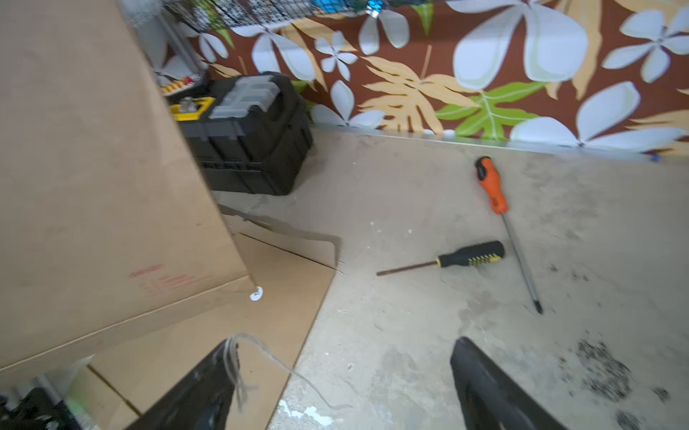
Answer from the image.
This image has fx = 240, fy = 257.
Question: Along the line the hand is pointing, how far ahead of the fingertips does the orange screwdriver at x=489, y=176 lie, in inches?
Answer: Still 13.5in.

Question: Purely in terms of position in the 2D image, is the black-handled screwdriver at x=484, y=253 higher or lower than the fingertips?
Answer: In the 2D image, the black-handled screwdriver at x=484, y=253 appears higher than the fingertips.

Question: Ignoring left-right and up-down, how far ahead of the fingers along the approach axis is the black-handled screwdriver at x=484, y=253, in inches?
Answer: I'd say 9.2in.

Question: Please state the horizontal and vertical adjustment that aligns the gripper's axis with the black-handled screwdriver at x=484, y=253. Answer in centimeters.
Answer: The gripper should go 20.5cm right and 11.8cm down.

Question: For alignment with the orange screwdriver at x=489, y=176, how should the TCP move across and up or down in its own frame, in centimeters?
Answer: Shift 25.1cm right and 4.5cm down.

